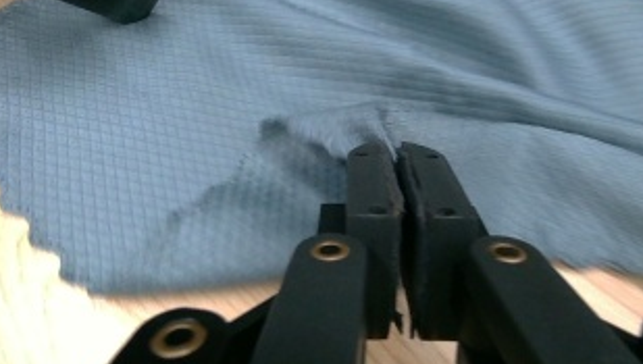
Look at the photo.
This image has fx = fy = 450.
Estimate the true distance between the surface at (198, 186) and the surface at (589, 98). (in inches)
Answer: 4.4 inches
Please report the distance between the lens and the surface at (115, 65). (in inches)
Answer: 5.6 inches
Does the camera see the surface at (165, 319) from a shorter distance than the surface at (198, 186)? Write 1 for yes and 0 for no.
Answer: 1
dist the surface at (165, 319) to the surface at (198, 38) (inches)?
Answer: 3.9 inches
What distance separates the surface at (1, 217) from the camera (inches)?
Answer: 4.9 inches
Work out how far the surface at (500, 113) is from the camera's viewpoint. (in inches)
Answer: 4.7 inches
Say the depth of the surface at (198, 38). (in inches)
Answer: 5.5 inches
